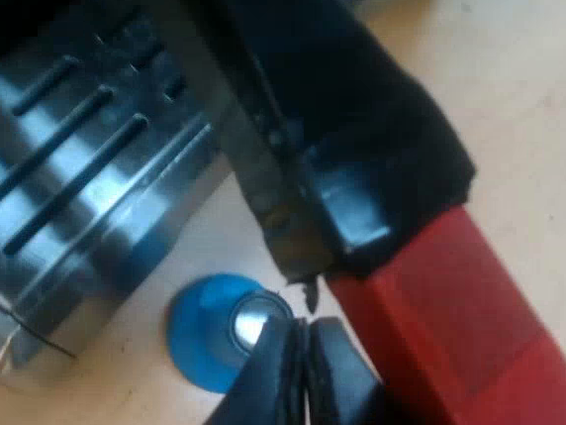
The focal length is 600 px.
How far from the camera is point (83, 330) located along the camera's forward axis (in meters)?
0.231

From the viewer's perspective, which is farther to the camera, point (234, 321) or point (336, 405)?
point (234, 321)

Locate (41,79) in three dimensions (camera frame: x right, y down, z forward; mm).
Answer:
(-86, -47, 215)

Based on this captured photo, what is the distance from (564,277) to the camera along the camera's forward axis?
32.6 cm

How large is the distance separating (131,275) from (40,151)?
6.0cm

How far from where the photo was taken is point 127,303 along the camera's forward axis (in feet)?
0.850

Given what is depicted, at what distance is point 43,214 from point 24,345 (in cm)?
4.4

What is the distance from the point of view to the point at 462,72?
0.341 metres

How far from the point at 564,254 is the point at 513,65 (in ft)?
0.367

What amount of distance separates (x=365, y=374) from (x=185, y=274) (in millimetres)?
187

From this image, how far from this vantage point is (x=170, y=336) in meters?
0.252

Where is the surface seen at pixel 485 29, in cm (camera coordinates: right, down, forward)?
(11.7, -10.6, 35.3)

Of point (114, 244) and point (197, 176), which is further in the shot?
point (197, 176)

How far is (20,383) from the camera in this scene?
0.707ft

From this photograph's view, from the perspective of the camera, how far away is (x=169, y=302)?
26.4 cm

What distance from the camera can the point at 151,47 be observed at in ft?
0.757

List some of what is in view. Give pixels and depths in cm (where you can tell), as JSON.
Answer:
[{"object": "handle", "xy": [364, 122]}, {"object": "drip tray", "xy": [67, 171], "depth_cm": 21.0}, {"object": "blue tamper", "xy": [218, 330]}]

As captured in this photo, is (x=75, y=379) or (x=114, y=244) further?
(x=75, y=379)
